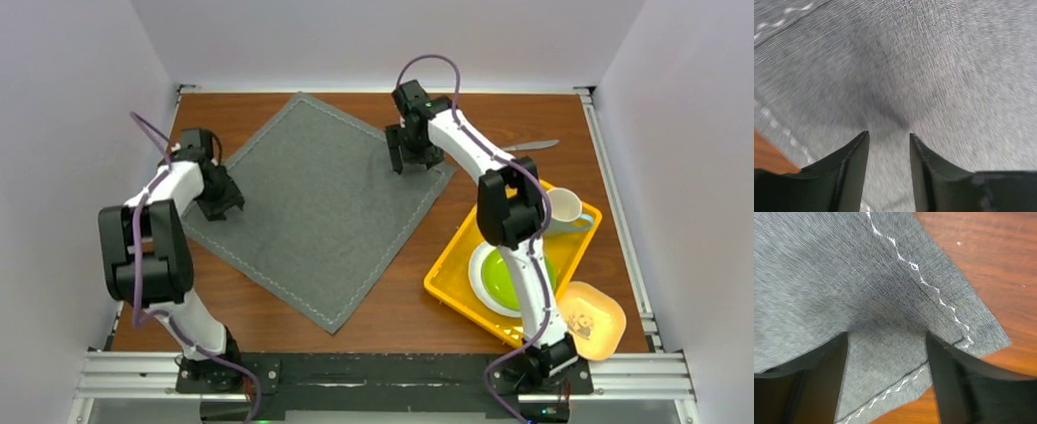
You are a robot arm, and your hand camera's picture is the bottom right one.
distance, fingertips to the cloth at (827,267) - 68 mm.
